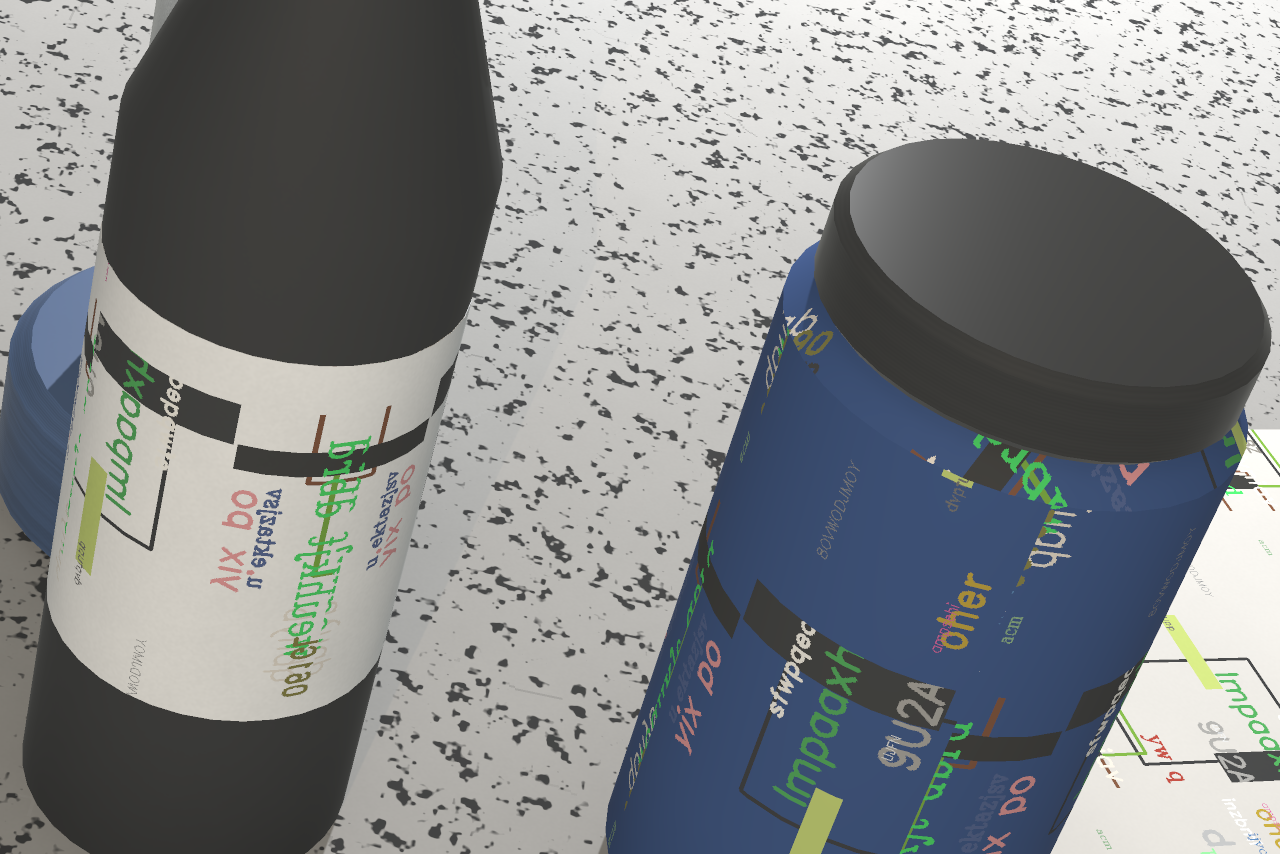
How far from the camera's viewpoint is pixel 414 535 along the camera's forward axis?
551 mm

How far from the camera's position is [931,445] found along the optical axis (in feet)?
1.287

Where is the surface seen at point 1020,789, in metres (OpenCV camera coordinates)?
(0.064, 0.061, 0.431)

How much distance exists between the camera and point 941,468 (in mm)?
391

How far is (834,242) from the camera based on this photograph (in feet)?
1.329

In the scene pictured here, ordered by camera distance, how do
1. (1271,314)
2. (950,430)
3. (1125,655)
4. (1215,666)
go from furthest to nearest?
(1271,314) > (1215,666) > (1125,655) > (950,430)

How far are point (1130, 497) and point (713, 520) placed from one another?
0.254 ft

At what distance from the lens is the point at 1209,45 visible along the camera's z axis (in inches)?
33.92

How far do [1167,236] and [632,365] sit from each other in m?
0.217

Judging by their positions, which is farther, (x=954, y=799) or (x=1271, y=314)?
(x=1271, y=314)

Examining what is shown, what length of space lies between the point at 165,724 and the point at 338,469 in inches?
2.40

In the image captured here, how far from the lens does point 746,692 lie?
1.416 feet

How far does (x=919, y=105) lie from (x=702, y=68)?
0.223 feet

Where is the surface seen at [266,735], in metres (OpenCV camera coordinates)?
(-0.064, 0.053, 0.440)

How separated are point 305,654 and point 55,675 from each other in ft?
0.156

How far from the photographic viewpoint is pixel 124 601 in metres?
0.424

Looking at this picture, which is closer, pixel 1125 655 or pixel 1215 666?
pixel 1125 655

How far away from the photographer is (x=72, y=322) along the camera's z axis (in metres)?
0.522

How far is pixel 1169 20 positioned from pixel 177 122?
55.6 centimetres

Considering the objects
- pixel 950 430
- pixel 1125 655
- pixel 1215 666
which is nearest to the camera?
pixel 950 430

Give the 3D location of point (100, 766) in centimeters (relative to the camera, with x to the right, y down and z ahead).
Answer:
(-9.3, 5.9, 44.5)

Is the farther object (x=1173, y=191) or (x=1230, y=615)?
(x=1173, y=191)

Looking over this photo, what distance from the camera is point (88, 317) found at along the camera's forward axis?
0.416 metres
